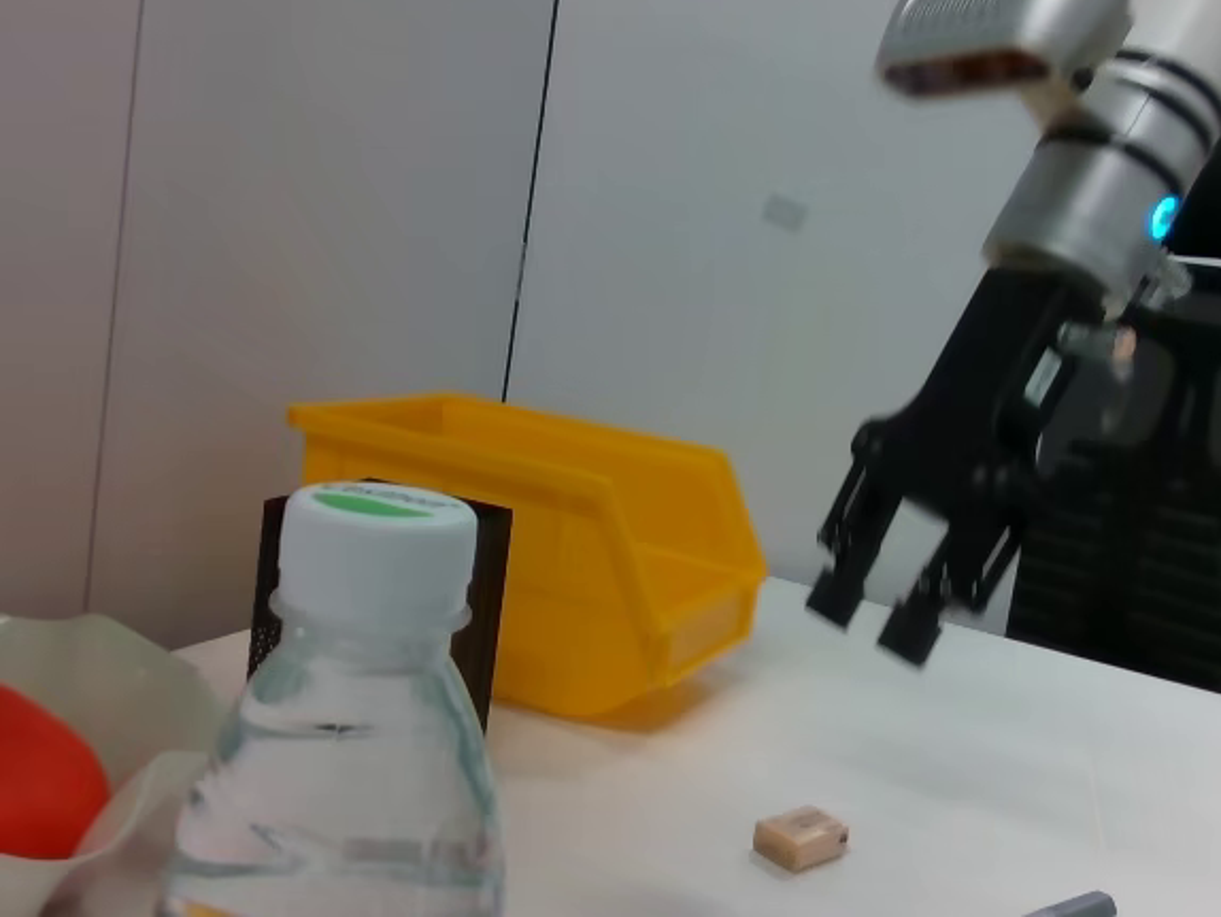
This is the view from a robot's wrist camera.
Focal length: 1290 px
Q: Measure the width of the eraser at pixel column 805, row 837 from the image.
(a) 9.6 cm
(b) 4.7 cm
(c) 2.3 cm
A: (c)
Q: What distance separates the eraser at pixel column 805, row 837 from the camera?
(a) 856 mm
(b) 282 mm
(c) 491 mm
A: (c)
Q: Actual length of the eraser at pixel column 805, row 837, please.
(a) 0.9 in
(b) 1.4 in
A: (b)
